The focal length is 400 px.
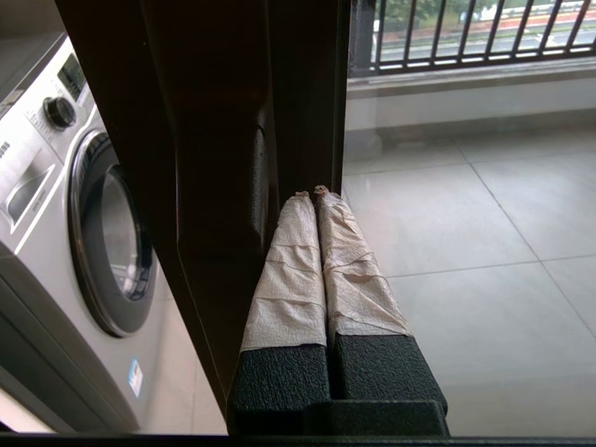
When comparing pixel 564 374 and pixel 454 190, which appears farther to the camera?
pixel 454 190

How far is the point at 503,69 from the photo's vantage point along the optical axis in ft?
7.028

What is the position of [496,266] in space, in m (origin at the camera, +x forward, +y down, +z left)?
(1.529, 0.161, -0.734)

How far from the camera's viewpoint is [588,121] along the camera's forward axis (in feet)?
7.105

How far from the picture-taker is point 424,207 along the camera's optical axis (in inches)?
69.05

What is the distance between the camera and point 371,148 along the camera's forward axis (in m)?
2.018

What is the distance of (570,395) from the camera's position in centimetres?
119.4

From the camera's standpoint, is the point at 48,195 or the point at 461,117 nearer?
the point at 48,195

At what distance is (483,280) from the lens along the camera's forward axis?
4.854 feet

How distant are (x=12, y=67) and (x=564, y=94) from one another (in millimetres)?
2369

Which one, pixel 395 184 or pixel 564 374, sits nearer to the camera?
pixel 564 374

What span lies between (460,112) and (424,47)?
0.379m

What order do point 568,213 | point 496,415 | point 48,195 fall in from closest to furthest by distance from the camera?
1. point 48,195
2. point 496,415
3. point 568,213

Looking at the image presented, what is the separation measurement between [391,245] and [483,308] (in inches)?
15.46

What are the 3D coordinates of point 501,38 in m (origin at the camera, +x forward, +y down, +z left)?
(2.129, -0.949, -1.045)

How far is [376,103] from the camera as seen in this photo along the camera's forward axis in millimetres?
2062

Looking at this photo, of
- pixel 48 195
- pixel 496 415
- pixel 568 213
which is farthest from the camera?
pixel 568 213

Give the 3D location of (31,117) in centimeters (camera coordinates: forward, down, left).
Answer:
(65.3, -17.9, 44.8)

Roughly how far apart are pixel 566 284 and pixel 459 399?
0.649 m

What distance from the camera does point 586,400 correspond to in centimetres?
119.5

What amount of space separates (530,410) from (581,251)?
2.428 feet

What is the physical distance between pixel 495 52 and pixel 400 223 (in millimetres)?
1188

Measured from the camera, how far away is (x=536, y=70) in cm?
212.0
